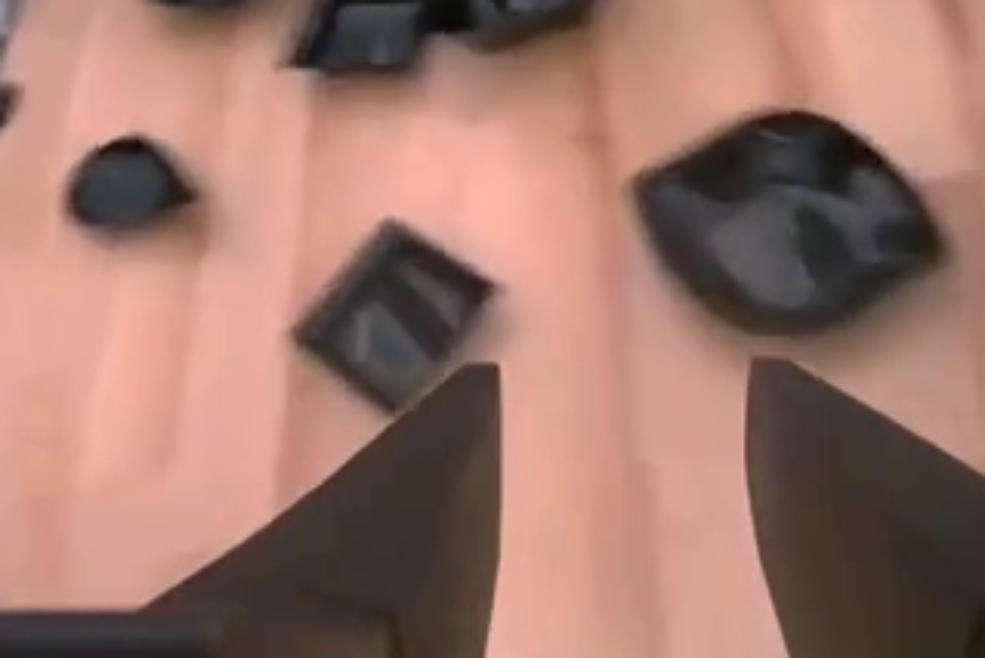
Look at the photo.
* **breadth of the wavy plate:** 8.1 centimeters
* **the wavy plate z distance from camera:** 34.4 centimeters
